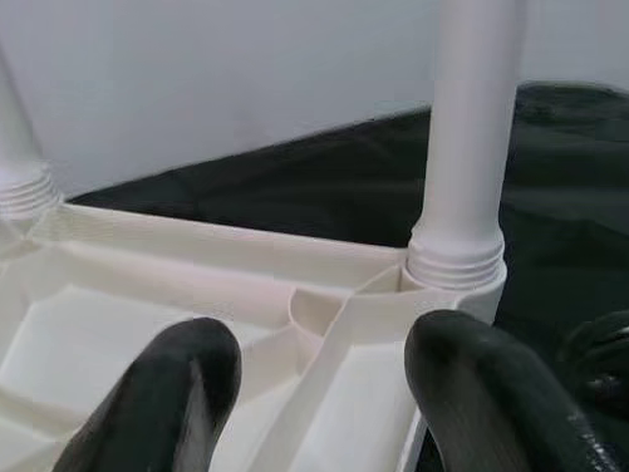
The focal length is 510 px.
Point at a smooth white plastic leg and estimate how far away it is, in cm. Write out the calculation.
Position in the image: (456, 241)
Opposite edges: (431, 139), (507, 146)
Size in the image = √((507 − 431)² + (146 − 139)²) = 76 px
True size ≈ 3.1 cm
Depth = focal length × true size ÷ size in the image = 510 × 3.1 ÷ 76 = 20.8 cm
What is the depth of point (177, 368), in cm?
7.6
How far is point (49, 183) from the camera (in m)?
0.34
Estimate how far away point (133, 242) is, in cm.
30.9
